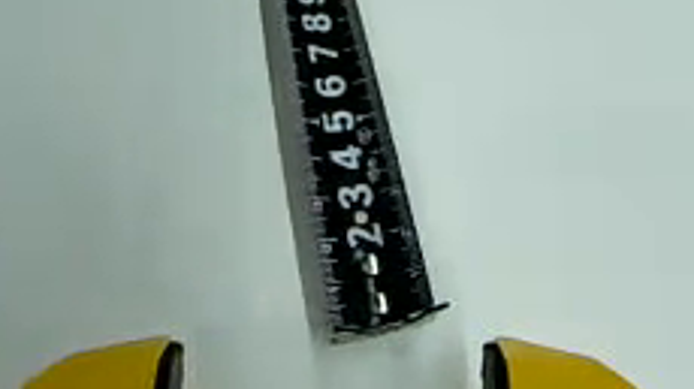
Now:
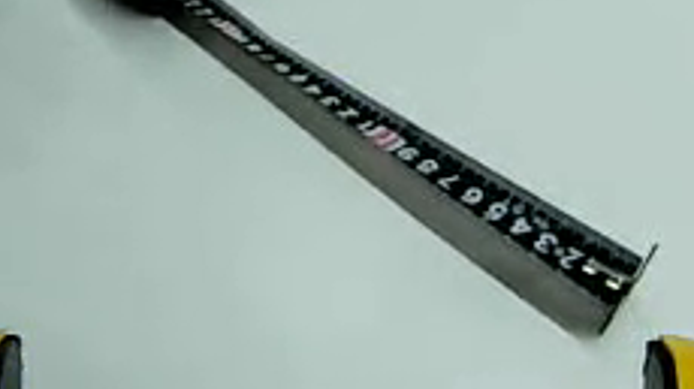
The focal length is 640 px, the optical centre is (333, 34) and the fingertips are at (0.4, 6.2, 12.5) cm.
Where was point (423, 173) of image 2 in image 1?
[302, 28]
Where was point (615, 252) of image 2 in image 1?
[413, 270]
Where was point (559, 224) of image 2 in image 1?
[388, 187]
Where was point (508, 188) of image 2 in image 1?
[374, 103]
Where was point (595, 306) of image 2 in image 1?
[337, 312]
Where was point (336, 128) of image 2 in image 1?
out of view
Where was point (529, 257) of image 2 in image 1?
[316, 205]
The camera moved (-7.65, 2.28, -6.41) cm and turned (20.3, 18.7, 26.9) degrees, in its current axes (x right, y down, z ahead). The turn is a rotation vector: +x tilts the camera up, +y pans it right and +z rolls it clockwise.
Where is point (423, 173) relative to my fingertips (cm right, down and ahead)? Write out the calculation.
Match in image 1: (302, 28)
Lens distortion: small
Corrected for the turn = (302, 28) rotated by (-20.3, -18.7, -26.9) degrees = (137, 337)
Parallax in x = 137 − 423 = -286 px
Pixels from centre = 137 − 333 = -196 px
Depth = (focal length × move right − pixels from centre × move ahead) ÷ parallax = (640 × (-7.65) − (-196) × (-6.41)) ÷ (-286) = (-4896 − 1256.36) ÷ (-286) = -6152.36 ÷ (-286) = 21.5 cm
Right of the camera ≈ 3.1 cm
Down from the camera ≈ 4.8 cm
From the fingertips = (right, down, depth) − fingertips = (3.1, 4.8, 21.5) − (0.4, 6.2, 12.5) = (2.7, -1.4, 9.0) cm
Between the fingers? no
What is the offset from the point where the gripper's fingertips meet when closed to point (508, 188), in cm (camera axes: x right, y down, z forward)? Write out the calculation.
Match in image 1: (374, 103)
Lens distortion: small
Corrected for the turn = (374, 103) rotated by (-20.3, -18.7, -26.9) degrees = (250, 372)
Parallax in x = 250 − 508 = -258 px
Pixels from centre = 250 − 333 = -83 px
Depth = (focal length × move right − pixels from centre × move ahead) ÷ parallax = (640 × (-7.65) − (-83) × (-6.41)) ÷ (-258) = (-4896 − 532.03) ÷ (-258) = -5428.03 ÷ (-258) = 21.0 cm
Right of the camera ≈ 6.0 cm
Down from the camera ≈ 5.3 cm
From the fingertips = (right, down, depth) − fingertips = (6.0, 5.3, 21.0) − (0.4, 6.2, 12.5) = (5.6, -0.9, 8.5) cm
Between the fingers? no
